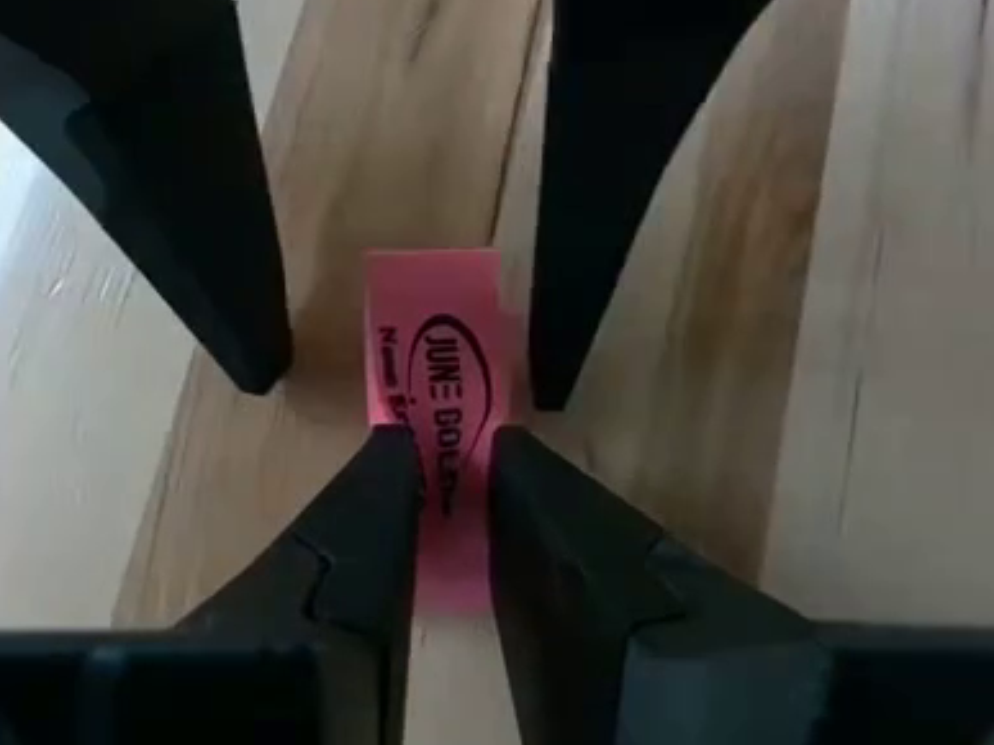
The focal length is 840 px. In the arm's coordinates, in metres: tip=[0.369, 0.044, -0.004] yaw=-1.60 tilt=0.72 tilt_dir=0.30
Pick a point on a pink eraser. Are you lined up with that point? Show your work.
Pink eraser: pixel (430, 371)
Spot straight below the gripper: (469, 478)
Error right in the picture ≈ -0.005 m
Error up in the picture ≈ 0.015 m
Picture right, in the arm's axes = (cos(yaw), sin(yaw)) = (cos(-1.60), sin(-1.60)) = (-0.029, -1.000)
Picture up, in the arm's axes = (-sin(yaw), cos(yaw)) = (1.000, -0.029)
Move = error right * picture right + error up * picture up = -0.005 * (-0.029, -1.000) + 0.015 * (1.000, -0.029) = (0.015, 0.005) m
Goal = tip + move = (0.369, 0.044) + (0.015, 0.005) = (0.384, 0.049) m
Distance to move = sqrt(0.015^2 + 0.005^2) = 0.016 m
Lined up (within 0.02 m)? 0.016 < 0.02, so yes
